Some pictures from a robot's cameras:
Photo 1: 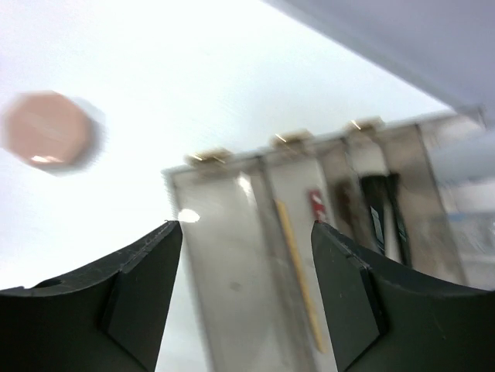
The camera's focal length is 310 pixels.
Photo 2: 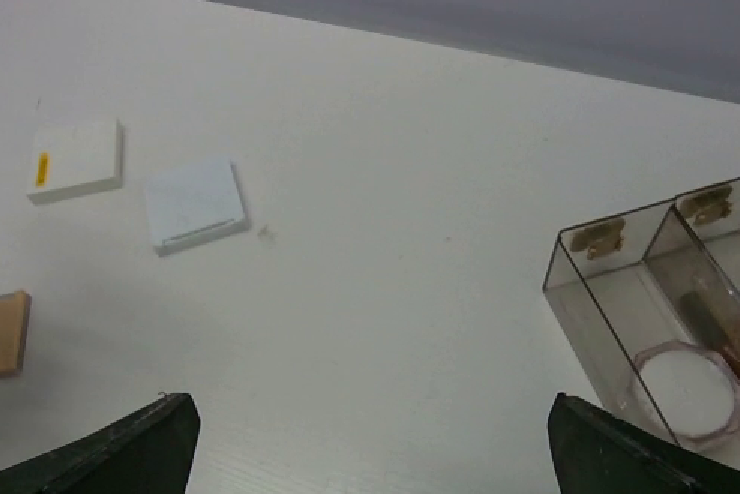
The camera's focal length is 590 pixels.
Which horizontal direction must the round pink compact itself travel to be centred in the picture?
left
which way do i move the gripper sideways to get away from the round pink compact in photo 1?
right
